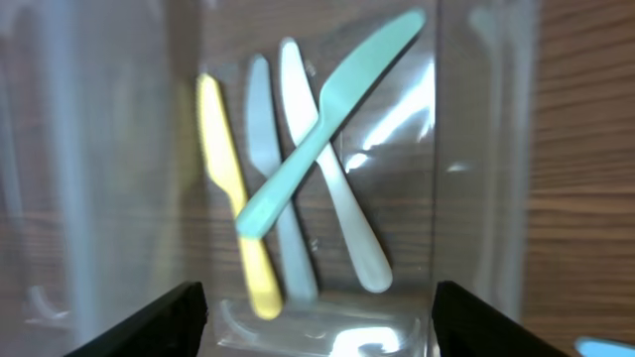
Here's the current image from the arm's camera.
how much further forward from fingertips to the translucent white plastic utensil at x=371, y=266 0.098 meters.
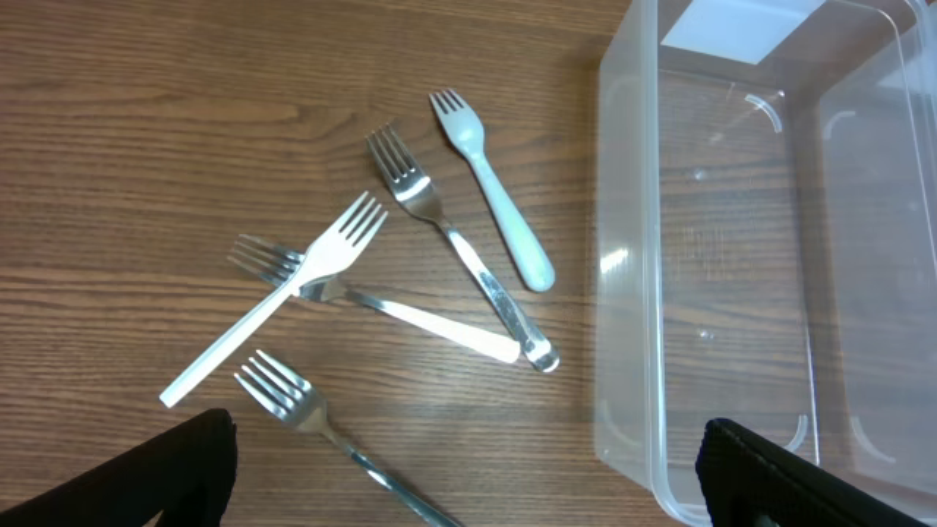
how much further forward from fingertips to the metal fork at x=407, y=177 0.239 meters.
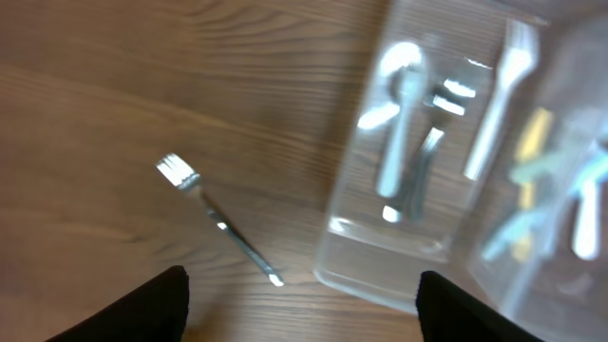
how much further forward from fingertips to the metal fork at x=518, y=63 0.278 meters.
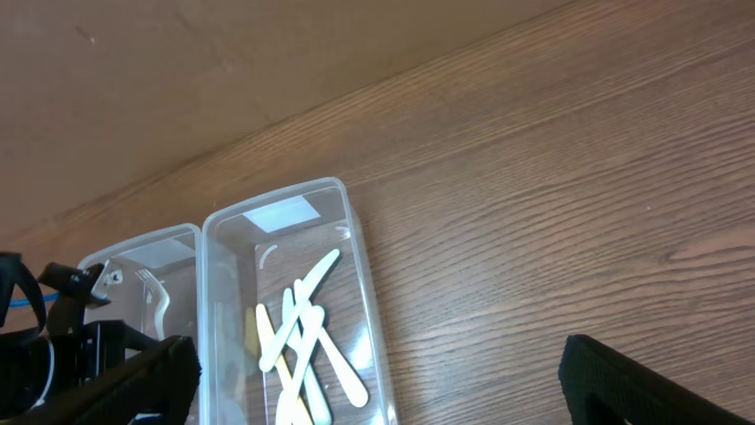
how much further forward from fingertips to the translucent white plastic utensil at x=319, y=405 0.234 meters.
